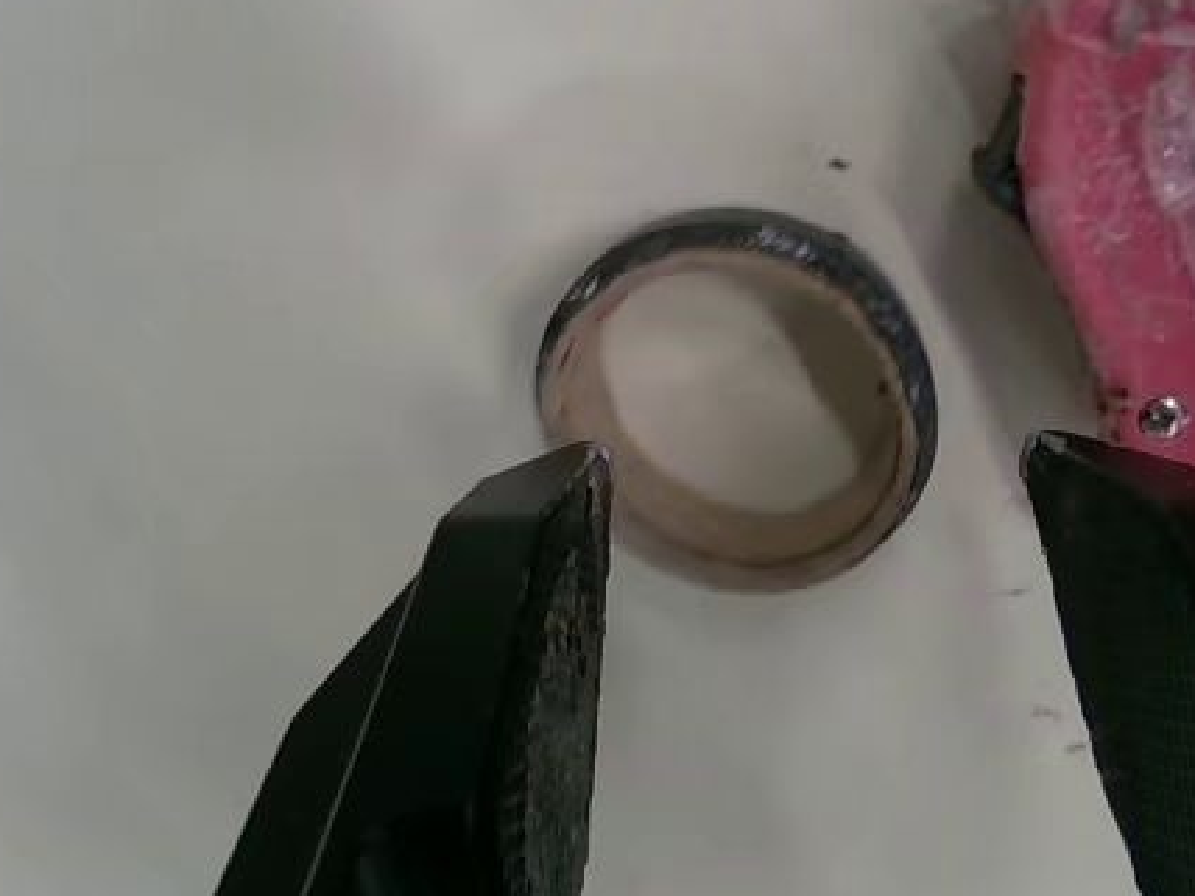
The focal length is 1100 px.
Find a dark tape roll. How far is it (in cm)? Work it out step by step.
Location: (702, 534)
Opposite edges: (630, 235), (862, 556)
Size in the image = sqrt((862 - 630)^2 + (556 - 235)^2) = 396 px
Actual size ≈ 4.2 cm
Distance from the camera = focal length * actual size / size in the image = 1100 * 4.2 / 396 = 11.7 cm
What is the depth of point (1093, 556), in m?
0.100
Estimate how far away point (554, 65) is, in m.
0.106
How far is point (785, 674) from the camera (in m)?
0.124
